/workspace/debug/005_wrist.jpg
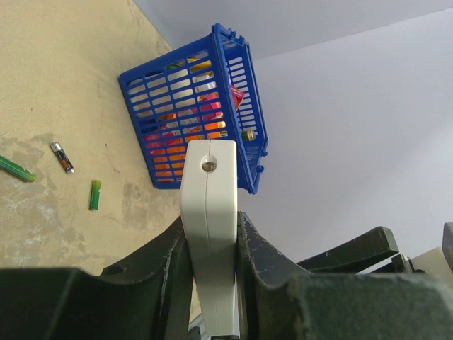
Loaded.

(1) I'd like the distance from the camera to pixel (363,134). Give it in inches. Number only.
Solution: 31.0
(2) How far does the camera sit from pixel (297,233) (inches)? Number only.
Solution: 31.0
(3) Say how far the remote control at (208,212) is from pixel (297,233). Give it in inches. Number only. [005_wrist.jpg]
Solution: 29.2
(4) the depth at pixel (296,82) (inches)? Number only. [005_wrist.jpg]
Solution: 34.3
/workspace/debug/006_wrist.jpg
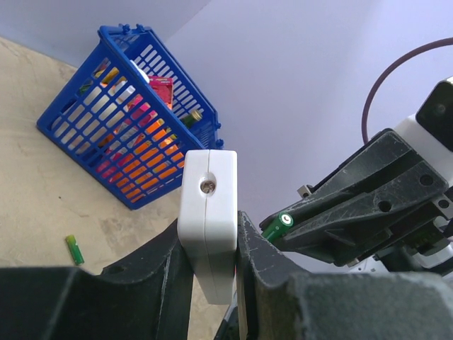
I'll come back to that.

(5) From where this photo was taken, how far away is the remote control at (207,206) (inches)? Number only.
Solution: 3.6
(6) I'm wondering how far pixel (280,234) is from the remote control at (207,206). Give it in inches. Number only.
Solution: 3.7
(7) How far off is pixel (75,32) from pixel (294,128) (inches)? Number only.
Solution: 23.7
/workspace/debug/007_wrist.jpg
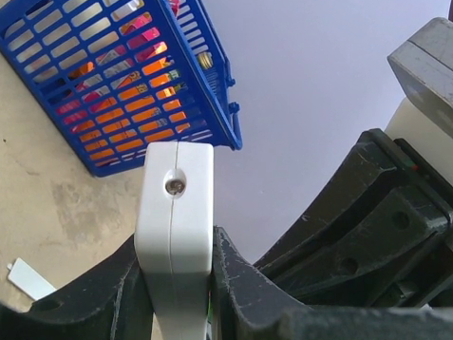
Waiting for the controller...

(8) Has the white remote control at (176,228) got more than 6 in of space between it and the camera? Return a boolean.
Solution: false
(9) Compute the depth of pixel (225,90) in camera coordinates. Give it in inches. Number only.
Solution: 24.1
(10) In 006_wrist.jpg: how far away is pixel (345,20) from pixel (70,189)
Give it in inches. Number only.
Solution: 30.7
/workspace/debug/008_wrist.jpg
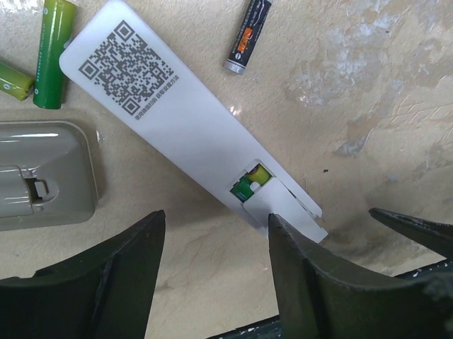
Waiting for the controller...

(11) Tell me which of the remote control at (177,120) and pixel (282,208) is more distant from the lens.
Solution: pixel (282,208)
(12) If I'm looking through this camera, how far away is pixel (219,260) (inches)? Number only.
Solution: 7.4
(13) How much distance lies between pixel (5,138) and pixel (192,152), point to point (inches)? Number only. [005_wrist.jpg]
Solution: 11.4
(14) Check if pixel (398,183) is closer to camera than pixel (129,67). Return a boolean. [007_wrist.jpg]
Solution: true
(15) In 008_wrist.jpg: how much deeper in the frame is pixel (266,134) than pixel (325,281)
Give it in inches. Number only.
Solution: 3.7
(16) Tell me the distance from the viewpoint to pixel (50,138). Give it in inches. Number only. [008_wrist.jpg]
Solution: 4.4
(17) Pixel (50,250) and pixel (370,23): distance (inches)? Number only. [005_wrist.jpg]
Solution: 37.9
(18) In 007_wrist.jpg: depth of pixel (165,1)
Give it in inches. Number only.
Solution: 14.0
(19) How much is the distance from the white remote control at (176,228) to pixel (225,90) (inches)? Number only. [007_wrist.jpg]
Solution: 21.3
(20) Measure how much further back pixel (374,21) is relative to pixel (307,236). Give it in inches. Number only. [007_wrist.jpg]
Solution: 21.1
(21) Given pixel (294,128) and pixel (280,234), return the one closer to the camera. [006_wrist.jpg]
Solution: pixel (280,234)
